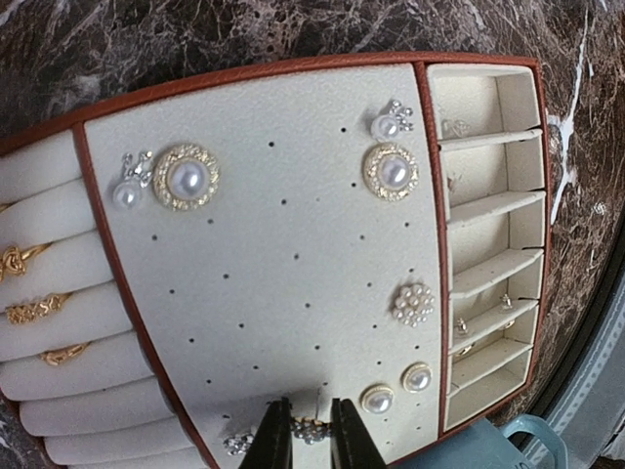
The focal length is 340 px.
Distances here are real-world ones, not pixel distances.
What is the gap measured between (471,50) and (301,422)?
0.145 metres

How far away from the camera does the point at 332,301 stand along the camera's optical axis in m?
0.091

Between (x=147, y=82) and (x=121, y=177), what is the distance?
1.40 inches

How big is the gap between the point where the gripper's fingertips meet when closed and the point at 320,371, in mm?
14

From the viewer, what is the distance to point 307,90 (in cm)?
7.7

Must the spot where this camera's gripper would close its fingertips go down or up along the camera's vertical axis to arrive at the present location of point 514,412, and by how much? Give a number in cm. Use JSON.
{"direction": "down", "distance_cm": 7.0}

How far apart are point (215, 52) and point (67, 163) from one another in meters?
0.053

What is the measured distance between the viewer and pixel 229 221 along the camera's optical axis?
0.079 m

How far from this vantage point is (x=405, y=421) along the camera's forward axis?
0.112 metres

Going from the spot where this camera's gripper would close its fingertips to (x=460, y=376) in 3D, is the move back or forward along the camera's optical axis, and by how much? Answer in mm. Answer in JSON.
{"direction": "forward", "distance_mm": 32}

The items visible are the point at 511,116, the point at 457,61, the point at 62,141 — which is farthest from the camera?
the point at 511,116

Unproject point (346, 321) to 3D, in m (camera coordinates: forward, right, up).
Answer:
(0.094, 0.012, -0.025)

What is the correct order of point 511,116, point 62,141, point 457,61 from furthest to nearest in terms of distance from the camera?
point 511,116
point 457,61
point 62,141

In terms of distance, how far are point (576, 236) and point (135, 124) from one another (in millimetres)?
224

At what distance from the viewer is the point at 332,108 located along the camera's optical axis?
0.261 ft

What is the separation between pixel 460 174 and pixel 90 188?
0.119m

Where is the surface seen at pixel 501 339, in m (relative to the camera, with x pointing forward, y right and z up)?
(0.140, 0.097, -0.051)

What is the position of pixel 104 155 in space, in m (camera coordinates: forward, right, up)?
(0.067, -0.046, 0.019)

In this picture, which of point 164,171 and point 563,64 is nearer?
point 164,171

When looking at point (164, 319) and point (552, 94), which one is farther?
point (552, 94)

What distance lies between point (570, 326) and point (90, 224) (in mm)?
272

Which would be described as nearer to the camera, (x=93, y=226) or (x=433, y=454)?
(x=93, y=226)

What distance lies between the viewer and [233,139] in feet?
0.245

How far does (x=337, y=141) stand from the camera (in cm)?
8.2

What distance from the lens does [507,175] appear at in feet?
0.403

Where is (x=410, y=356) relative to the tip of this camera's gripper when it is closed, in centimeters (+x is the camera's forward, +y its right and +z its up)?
(1.2, 3.3, 1.4)

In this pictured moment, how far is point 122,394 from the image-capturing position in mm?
81
